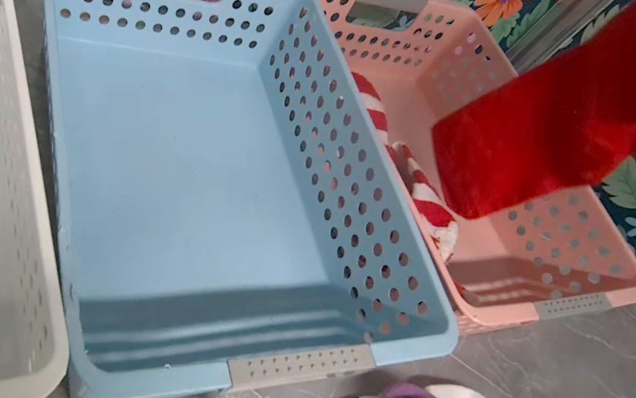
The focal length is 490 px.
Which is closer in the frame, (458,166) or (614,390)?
(458,166)

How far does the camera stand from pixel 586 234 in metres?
0.462

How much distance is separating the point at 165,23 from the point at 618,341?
50.0 cm

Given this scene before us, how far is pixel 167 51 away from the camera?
1.330 feet

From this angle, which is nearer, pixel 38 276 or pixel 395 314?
pixel 38 276

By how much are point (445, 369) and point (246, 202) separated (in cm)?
19.2

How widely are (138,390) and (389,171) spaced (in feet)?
0.700

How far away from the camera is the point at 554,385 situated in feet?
1.492

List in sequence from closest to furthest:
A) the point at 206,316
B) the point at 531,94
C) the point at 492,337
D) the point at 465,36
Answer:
the point at 206,316
the point at 531,94
the point at 492,337
the point at 465,36

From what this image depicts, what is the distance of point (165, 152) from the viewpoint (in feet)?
1.159

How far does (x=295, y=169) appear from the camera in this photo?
40.8cm

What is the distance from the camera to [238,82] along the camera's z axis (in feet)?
1.424

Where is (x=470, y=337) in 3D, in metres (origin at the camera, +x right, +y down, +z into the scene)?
(0.118, 0.107, 0.432)

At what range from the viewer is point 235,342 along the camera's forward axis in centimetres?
30.4

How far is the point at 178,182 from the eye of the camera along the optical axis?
13.57 inches

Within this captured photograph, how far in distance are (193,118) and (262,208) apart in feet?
0.292

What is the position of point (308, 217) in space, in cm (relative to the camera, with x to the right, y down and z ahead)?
(-1.1, 1.4, 39.0)

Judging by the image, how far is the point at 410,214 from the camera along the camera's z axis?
0.325 metres

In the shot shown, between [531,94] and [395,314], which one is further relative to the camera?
[531,94]

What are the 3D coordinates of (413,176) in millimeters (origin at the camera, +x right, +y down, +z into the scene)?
(67, -14, 400)

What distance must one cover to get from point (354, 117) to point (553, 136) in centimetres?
12.7

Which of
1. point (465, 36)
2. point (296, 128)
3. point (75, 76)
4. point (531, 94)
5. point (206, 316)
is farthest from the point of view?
point (465, 36)
